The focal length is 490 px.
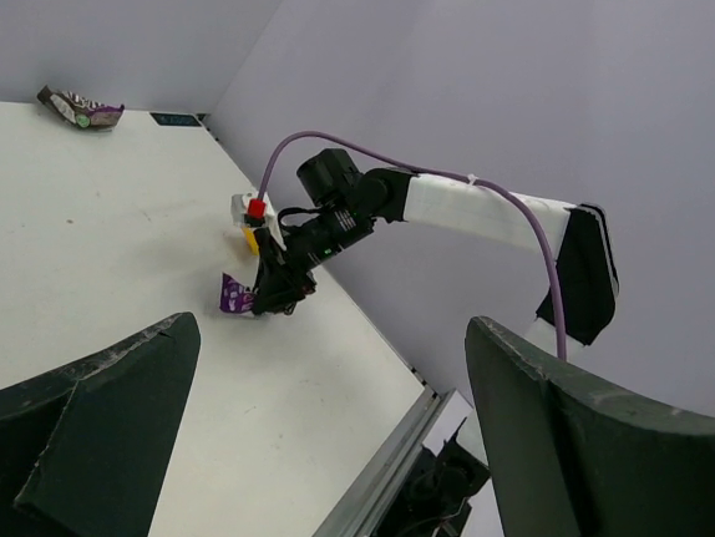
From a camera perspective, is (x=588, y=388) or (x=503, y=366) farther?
(x=503, y=366)

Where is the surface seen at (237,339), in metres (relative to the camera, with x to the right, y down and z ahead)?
(-0.163, 0.096, 0.660)

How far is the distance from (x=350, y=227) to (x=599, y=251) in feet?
0.93

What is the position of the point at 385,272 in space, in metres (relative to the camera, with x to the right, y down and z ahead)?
(0.052, 0.007, 0.920)

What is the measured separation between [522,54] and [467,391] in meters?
0.58

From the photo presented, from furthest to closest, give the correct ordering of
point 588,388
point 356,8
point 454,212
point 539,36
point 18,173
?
point 356,8
point 539,36
point 18,173
point 454,212
point 588,388

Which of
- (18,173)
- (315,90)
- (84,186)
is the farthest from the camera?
(315,90)

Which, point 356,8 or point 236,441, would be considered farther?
point 356,8

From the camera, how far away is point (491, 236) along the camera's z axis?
52.5 cm

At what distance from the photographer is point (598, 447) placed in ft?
0.23

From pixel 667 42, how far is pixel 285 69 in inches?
24.18

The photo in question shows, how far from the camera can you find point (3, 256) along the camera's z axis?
515 millimetres

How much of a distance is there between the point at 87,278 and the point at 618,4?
0.77 m

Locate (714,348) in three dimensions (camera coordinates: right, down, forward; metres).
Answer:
(0.510, 0.114, 0.702)

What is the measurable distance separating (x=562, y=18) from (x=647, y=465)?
78.4 centimetres

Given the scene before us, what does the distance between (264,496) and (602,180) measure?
2.055ft

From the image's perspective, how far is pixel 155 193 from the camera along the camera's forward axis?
2.431ft

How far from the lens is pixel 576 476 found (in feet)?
0.26

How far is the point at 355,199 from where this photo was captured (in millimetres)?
586

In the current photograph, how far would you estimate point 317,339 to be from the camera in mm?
770

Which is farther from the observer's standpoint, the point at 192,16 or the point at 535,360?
the point at 192,16

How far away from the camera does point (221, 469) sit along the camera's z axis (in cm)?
52.6

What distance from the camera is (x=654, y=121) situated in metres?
0.67
